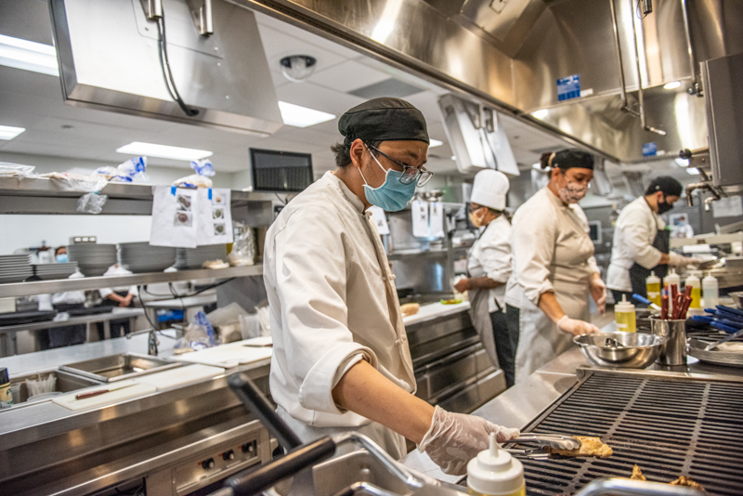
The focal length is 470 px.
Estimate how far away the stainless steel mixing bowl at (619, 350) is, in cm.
160.4
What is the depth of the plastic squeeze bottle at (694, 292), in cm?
269.3
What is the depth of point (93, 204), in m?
2.16
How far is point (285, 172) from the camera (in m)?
2.97
